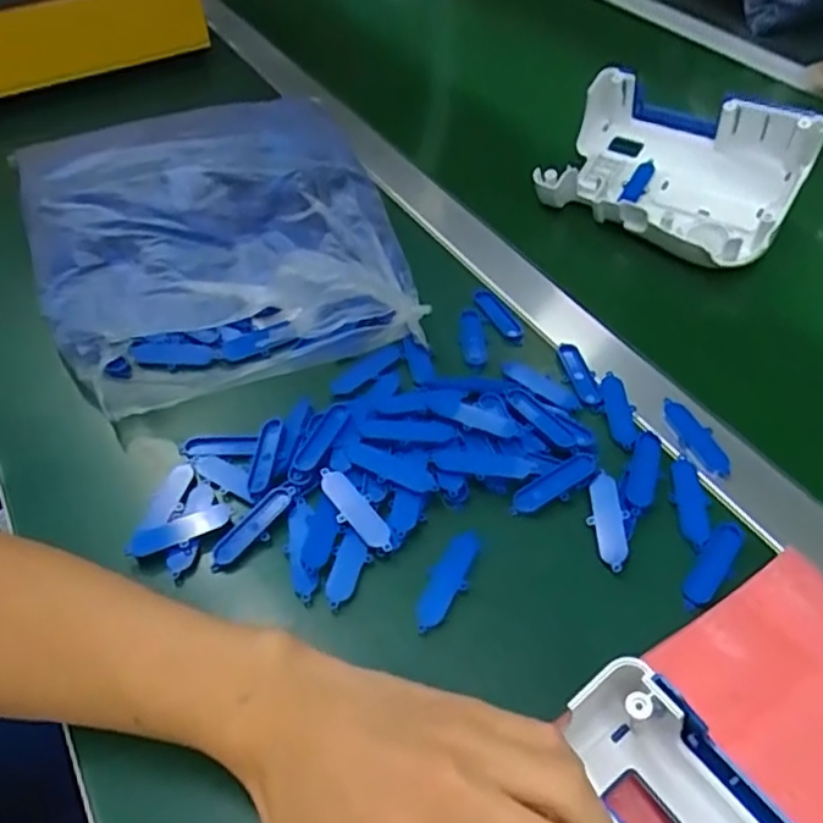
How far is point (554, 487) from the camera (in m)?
0.386
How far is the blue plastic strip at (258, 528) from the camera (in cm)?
38.5
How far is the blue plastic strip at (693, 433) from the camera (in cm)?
41.6
